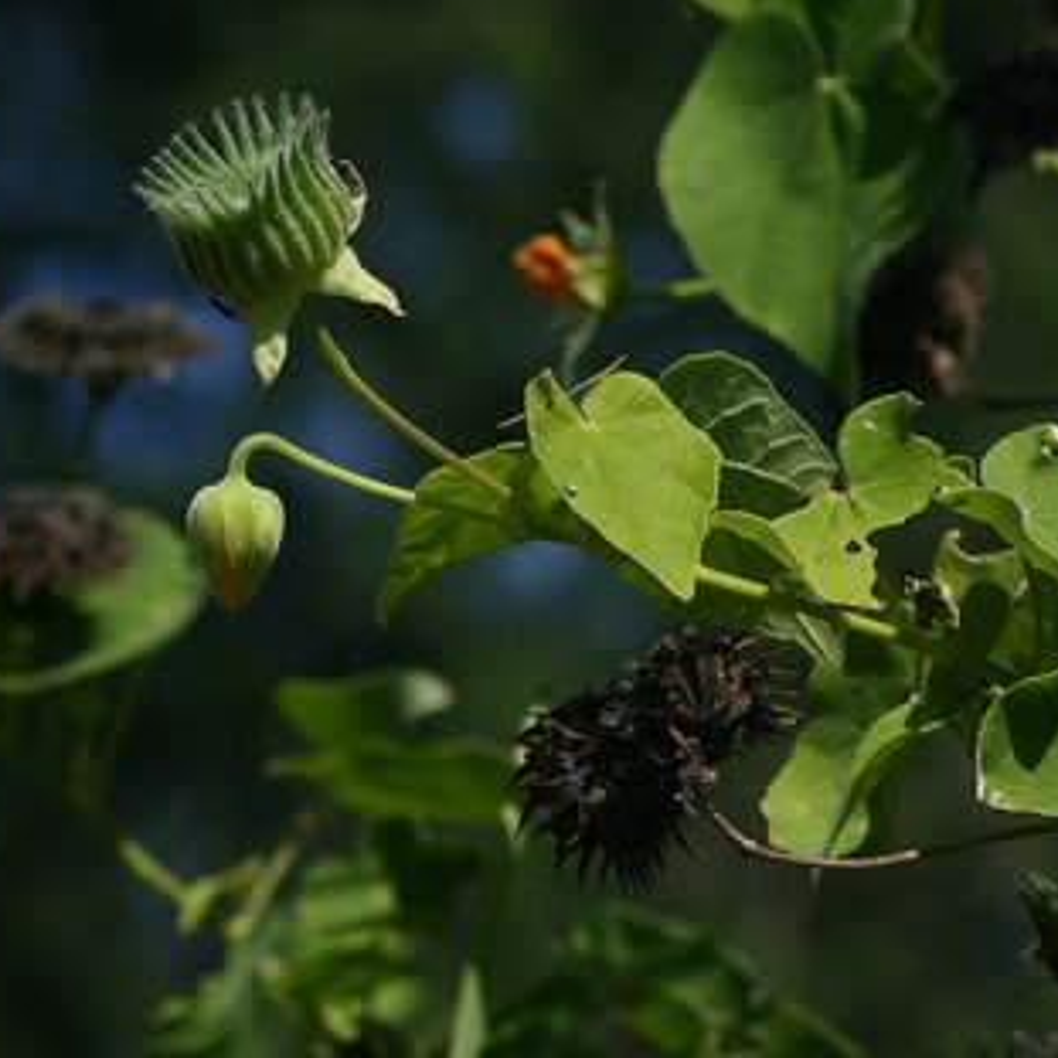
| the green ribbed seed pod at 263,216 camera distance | 0.233 meters |
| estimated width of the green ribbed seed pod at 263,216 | 0.015 meters |
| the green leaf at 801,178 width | 0.030 meters |
